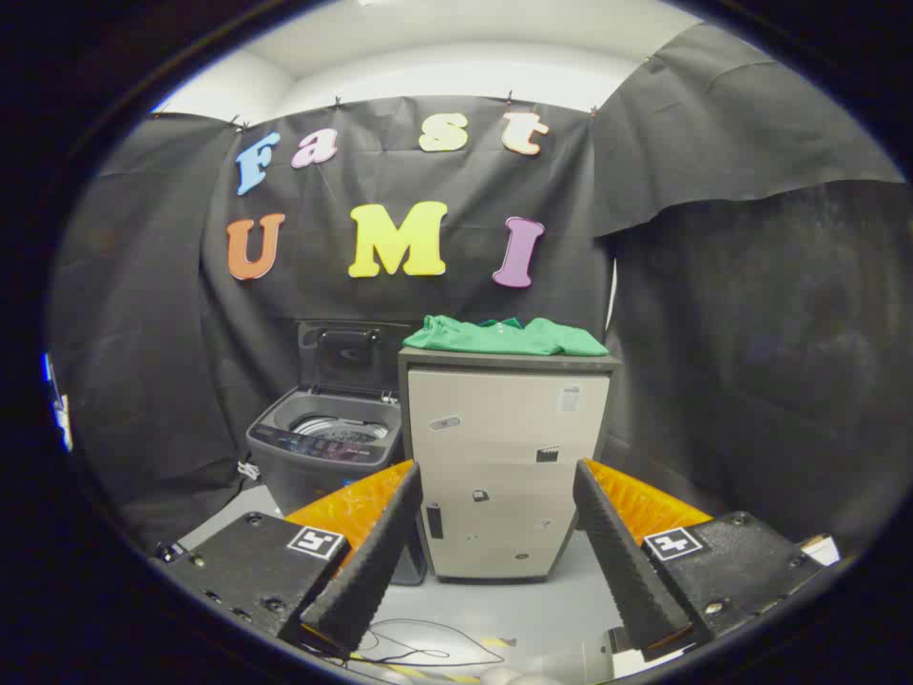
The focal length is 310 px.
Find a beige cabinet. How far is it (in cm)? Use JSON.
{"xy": [500, 466], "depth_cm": 58.9}
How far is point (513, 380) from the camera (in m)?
0.531
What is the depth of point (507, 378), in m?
0.530
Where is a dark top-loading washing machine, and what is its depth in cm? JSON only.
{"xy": [320, 447], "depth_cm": 58.3}
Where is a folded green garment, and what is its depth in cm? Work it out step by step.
Pixel: (505, 336)
Edge pixels: (414, 333), (596, 338)
Size in the image = sqrt((596 - 414)**2 + (338 - 333)**2) = 182 px
Physical size ~ 37.3 cm
Depth = focal length * physical size / size in the image = 310 * 37.3 / 182 = 63.5 cm
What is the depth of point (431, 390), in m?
0.530
